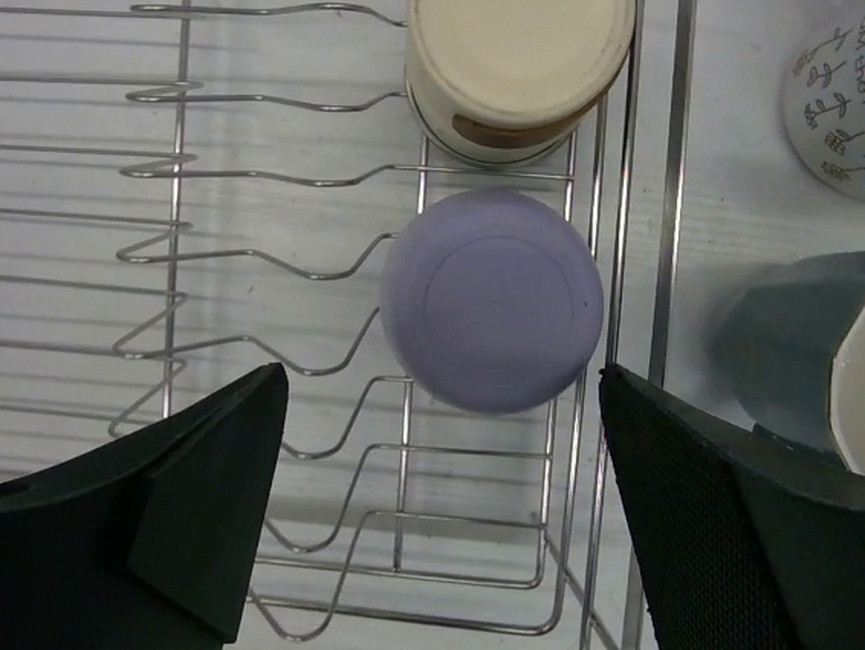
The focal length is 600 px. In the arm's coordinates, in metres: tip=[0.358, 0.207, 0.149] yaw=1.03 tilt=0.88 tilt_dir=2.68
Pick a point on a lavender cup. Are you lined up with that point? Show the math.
Lavender cup: at (491, 286)
Where the gripper would land if it went straight down: (439, 364)
Gap right in the image ≈ 0.013 m
Gap up in the image ≈ 0.019 m
Image right, in the arm's axes = (cos(yaw), sin(yaw)) = (cos(1.03), sin(1.03)) = (0.515, 0.857)
Image up, in the arm's axes = (-sin(yaw), cos(yaw)) = (-0.857, 0.515)
Move = gap right · image right + gap up · image up = 0.013 · (0.515, 0.857) + 0.019 · (-0.857, 0.515) = (-0.010, 0.021) m
Goal = tip + move = (0.358, 0.207) + (-0.010, 0.021) = (0.348, 0.228) m
Length of the move = √((-0.010)² + 0.021²) = 0.023 m
Lined up (within 0.02 m)? 0.023 ≥ 0.02, so no
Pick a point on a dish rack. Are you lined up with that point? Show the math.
Dish rack: at (190, 161)
Where the gripper would land if it went straight down: (439, 364)
Gap right in the image ≈ -0.134 m
Gap up in the image ≈ 0.081 m
Image right, in the arm's axes = (cos(yaw), sin(yaw)) = (cos(1.03), sin(1.03)) = (0.515, 0.857)
Image up, in the arm's axes = (-sin(yaw), cos(yaw)) = (-0.857, 0.515)
Move = gap right · image right + gap up · image up = -0.134 · (0.515, 0.857) + 0.081 · (-0.857, 0.515) = (-0.138, -0.073) m
Goal = tip + move = (0.358, 0.207) + (-0.138, -0.073) = (0.220, 0.134) m
Length of the move = √((-0.138)² + (-0.073)²) = 0.156 m
Lined up (within 0.02 m)? 0.156 ≥ 0.02, so no
